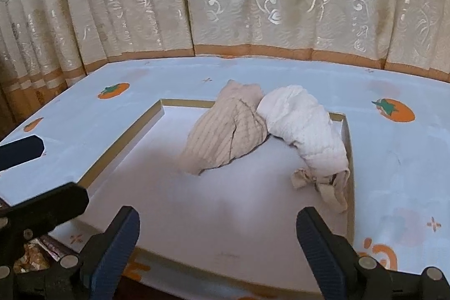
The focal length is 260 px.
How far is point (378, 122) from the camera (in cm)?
35.0
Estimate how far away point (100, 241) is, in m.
0.085
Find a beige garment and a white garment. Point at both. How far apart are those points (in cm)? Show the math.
Beige garment: at (231, 128), depth ≈ 30.6 cm
White garment: at (293, 115), depth ≈ 28.5 cm
Gap in the image plane ≈ 7.3 cm
Depth gap = 30.6 − 28.5 = 2.1 cm
Total distance = √(gap in the image plane² + depth gap²) = √(7.3² + 2.1²) = 7.6 cm
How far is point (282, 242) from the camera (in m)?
0.226
